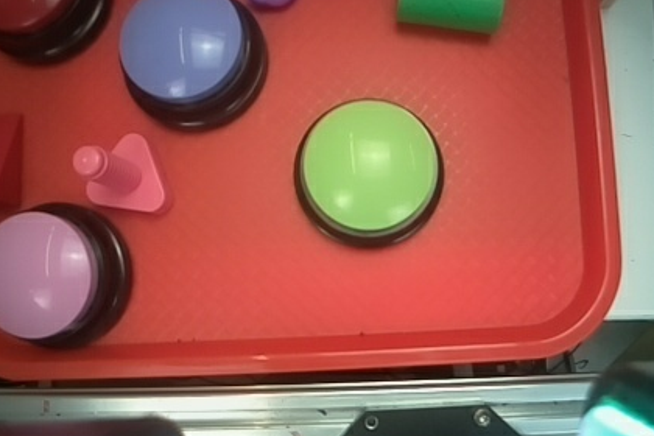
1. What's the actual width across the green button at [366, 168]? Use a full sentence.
The green button at [366, 168] has a width of 77mm.
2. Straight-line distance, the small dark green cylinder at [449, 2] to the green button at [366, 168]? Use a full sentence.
In the real scene, the small dark green cylinder at [449, 2] and the green button at [366, 168] are separated by 110mm, point to point.
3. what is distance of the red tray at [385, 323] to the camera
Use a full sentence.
From the lens, the red tray at [385, 323] is about 297mm away.
